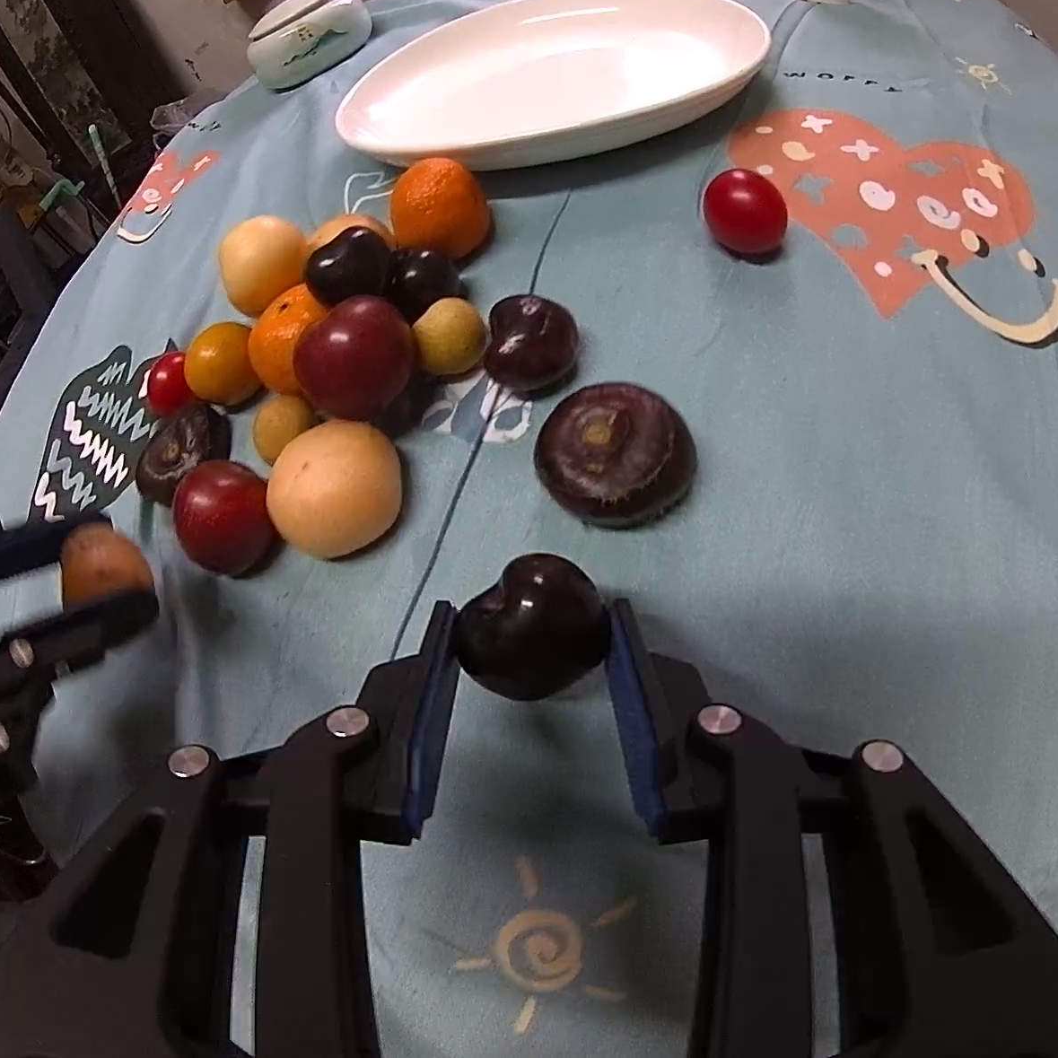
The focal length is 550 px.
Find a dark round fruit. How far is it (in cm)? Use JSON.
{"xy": [615, 456], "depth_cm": 14.0}
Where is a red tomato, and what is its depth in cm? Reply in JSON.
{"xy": [745, 213], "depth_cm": 16.4}
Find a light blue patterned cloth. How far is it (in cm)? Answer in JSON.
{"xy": [979, 549], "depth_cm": 11.8}
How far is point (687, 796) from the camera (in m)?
0.07
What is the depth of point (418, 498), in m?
0.17
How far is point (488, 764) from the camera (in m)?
0.13
